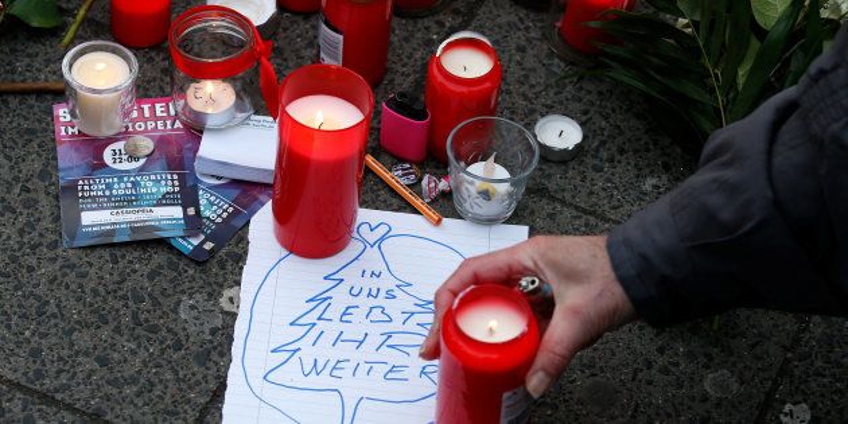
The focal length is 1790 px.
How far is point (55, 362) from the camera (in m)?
1.237
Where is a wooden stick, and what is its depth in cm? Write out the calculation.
Position in the image: (403, 190)
Opposite edges: (365, 156), (440, 222)
Size in pixels = √((440 − 365)² + (222 − 156)²) = 100 px
Real size ≈ 7.5 cm
Distance from the camera = focal length × real size ÷ size in pixels = 1790 × 7.5 ÷ 100 = 134.2 cm
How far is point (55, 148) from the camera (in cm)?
135.5
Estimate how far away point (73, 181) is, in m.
1.327
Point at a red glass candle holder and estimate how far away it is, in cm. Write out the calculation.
Position in the image: (319, 160)
Opposite edges: (310, 256), (329, 65)
Size in pixels = √((329 − 310)² + (256 − 65)²) = 192 px
Real size ≈ 13.5 cm
Distance from the camera = focal length × real size ÷ size in pixels = 1790 × 13.5 ÷ 192 = 125.9 cm
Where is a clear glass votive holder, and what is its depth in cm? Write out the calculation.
Position in the image: (214, 66)
Opposite edges: (212, 6), (218, 127)
Size in pixels = √((218 − 212)² + (127 − 6)²) = 121 px
Real size ≈ 9.3 cm
Distance from the camera = focal length × real size ÷ size in pixels = 1790 × 9.3 ÷ 121 = 137.6 cm
